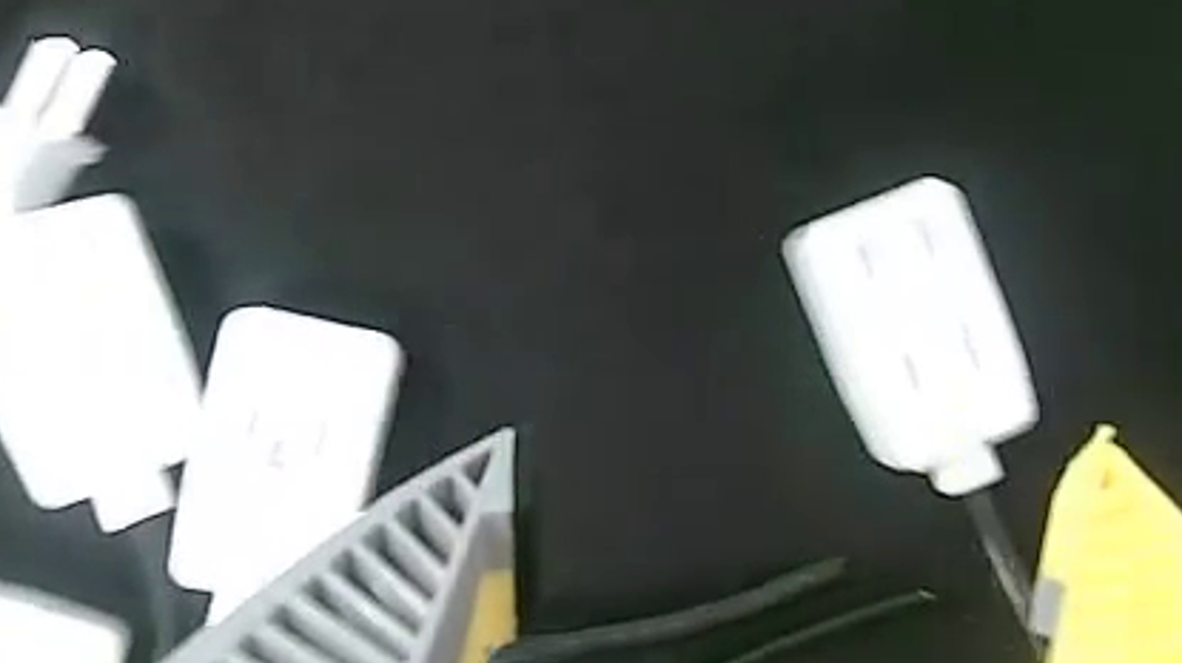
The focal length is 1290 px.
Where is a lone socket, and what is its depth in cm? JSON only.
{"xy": [909, 314], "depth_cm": 24.0}
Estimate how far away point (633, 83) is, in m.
0.256
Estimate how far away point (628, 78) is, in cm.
25.6
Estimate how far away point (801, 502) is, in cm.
24.7
